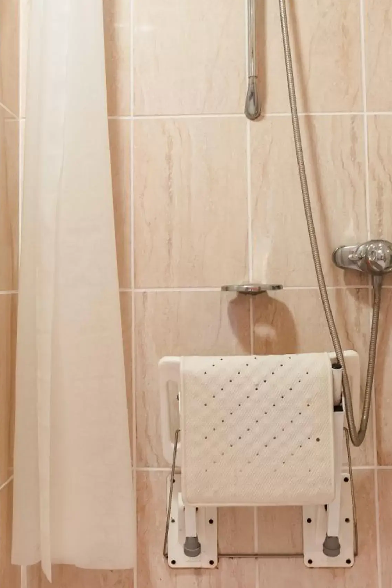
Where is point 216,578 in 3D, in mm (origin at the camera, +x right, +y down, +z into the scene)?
(42, 608, 1498)

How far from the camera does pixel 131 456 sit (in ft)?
4.90

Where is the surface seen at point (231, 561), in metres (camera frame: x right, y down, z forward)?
(0.08, 0.57, 1.50)

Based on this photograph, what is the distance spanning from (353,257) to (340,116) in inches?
12.6

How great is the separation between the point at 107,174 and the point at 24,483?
613 mm

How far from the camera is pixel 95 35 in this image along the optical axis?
1307 millimetres

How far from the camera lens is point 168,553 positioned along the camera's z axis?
1.49 metres

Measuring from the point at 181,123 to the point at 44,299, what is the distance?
1.67ft

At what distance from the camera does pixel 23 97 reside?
1.52 m

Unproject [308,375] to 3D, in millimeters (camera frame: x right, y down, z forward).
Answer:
(219, 158, 1355)

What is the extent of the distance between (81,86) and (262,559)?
41.2 inches

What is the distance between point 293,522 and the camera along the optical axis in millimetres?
1491

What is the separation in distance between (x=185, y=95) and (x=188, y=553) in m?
0.98

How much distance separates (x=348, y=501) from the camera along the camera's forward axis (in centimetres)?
147

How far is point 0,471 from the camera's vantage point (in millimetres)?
1368

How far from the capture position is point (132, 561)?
1330mm

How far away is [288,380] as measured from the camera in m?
1.35

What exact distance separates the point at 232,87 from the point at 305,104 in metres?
0.17
